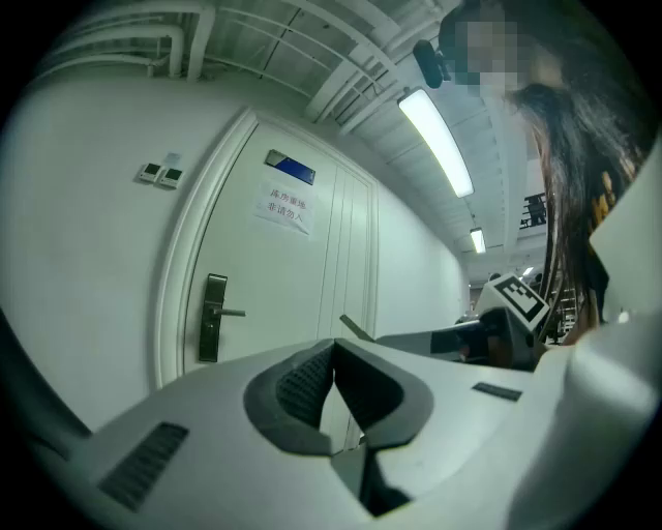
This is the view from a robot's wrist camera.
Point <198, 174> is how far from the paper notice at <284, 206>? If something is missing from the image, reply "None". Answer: 41 centimeters
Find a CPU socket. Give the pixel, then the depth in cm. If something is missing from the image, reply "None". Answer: None
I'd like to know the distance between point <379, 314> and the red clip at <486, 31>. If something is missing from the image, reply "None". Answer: None
